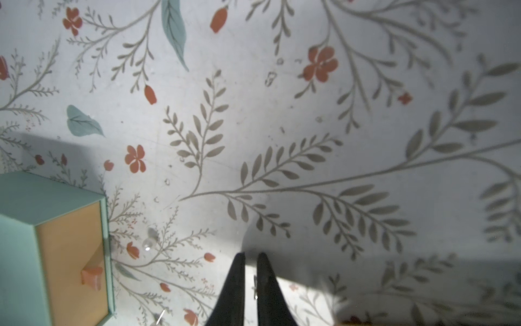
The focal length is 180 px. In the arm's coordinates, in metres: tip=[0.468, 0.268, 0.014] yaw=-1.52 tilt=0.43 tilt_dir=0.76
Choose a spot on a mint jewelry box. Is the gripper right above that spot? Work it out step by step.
Mint jewelry box: pixel (57, 290)
Spot straight below the gripper: (254, 262)
Error right in the picture ≈ -0.107 m
Error up in the picture ≈ -0.020 m
Picture right, in the arm's axes = (cos(yaw), sin(yaw)) = (cos(-1.52), sin(-1.52)) = (0.051, -0.999)
Picture up, in the arm's axes = (-sin(yaw), cos(yaw)) = (0.999, 0.051)
Move = error right × picture right + error up × picture up = -0.107 × (0.051, -0.999) + (-0.020) × (0.999, 0.051) = (-0.025, 0.106) m
New position = tip + move = (0.468, 0.268) + (-0.025, 0.106) = (0.443, 0.374) m
Length of the move = √((-0.025)² + 0.106²) = 0.109 m
Lined up (within 0.02 m)? 0.109 ≥ 0.02, so no
